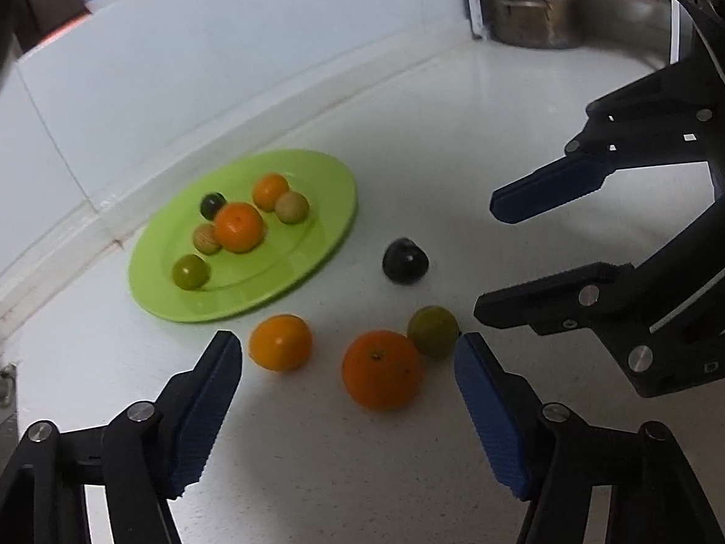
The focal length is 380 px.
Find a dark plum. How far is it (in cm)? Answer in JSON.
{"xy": [404, 261], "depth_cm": 22.9}
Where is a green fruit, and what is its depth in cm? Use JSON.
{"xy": [432, 331], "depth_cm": 18.6}
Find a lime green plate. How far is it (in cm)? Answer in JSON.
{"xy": [326, 216], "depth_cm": 29.5}
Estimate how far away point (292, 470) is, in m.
0.166
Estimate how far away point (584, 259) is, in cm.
21.7
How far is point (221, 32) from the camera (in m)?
0.379
